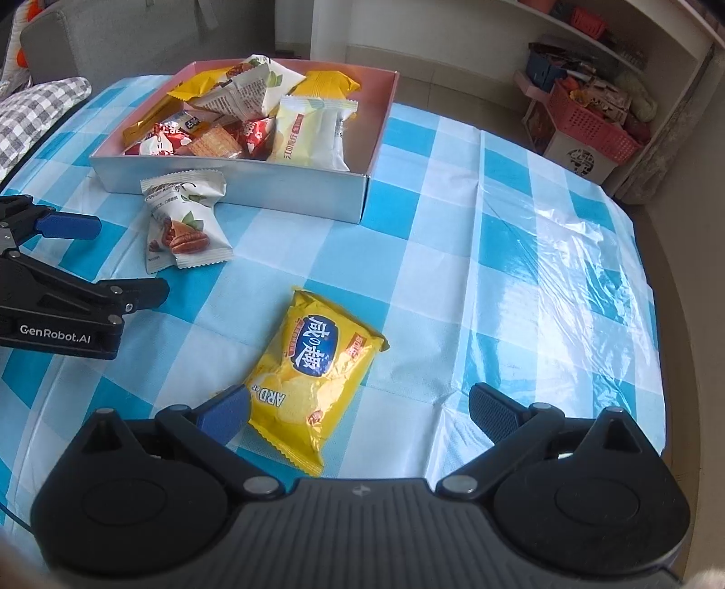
### Is the yellow chip bag at (308, 376) located more distant from the camera compared to the open box at (236, 185)? Answer yes or no.
No

### please estimate depth for the tablecloth at (520, 253)
Use centimetres. Number only.
25.2

### Measure the tablecloth at (520, 253) to the yellow chip bag at (308, 376), straight line. Use centimetres. Number only.
19.8

### Compute the depth of the spot at (545, 302) in camera coordinates. Use centimetres. Number only.
23.3

### Give the depth of the spot at (252, 244) relative to the camera. Use centimetres. Number only.
22.5

